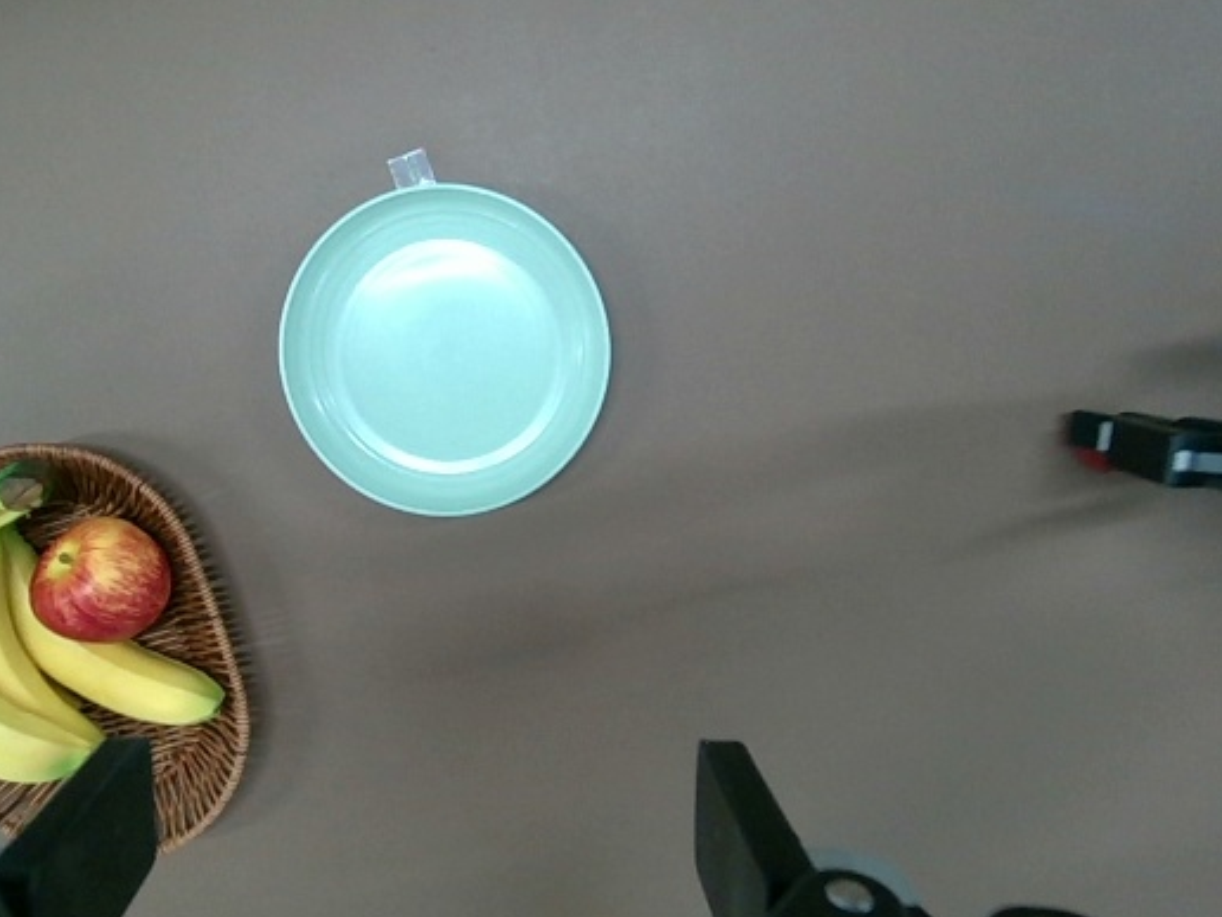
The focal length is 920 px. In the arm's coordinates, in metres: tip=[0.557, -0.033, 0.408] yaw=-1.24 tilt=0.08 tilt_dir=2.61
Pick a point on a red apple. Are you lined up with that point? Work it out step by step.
Red apple: at (103, 581)
Where the gripper would land: (512, 419)
Gap right in the picture ≈ -0.234 m
Gap up in the picture ≈ -0.081 m
Picture right, in the arm's axes = (cos(yaw), sin(yaw)) = (cos(-1.24), sin(-1.24)) = (0.325, -0.946)
Picture up, in the arm's axes = (-sin(yaw), cos(yaw)) = (0.946, 0.325)
Move = gap right · picture right + gap up · picture up = -0.234 · (0.325, -0.946) + (-0.081) · (0.946, 0.325) = (-0.153, 0.195) m
New position = tip + move = (0.557, -0.033) + (-0.153, 0.195) = (0.404, 0.162) m
Distance to move = √((-0.153)² + 0.195²) = 0.248 m
Lined up (within 0.02 m)? 0.248 ≥ 0.02, so no
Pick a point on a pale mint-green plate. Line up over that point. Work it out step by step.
Pale mint-green plate: at (444, 330)
Where the gripper would land: (512, 419)
Gap right in the picture ≈ -0.041 m
Gap up in the picture ≈ 0.055 m
Picture right, in the arm's axes = (cos(yaw), sin(yaw)) = (cos(-1.24), sin(-1.24)) = (0.325, -0.946)
Picture up, in the arm's axes = (-sin(yaw), cos(yaw)) = (0.946, 0.325)
Move = gap right · picture right + gap up · picture up = -0.041 · (0.325, -0.946) + 0.055 · (0.946, 0.325) = (0.039, 0.057) m
New position = tip + move = (0.557, -0.033) + (0.039, 0.057) = (0.596, 0.024) m
Distance to move = √(0.039² + 0.057²) = 0.069 m
Lined up before moving (within 0.02 m)? 0.069 ≥ 0.02, so no
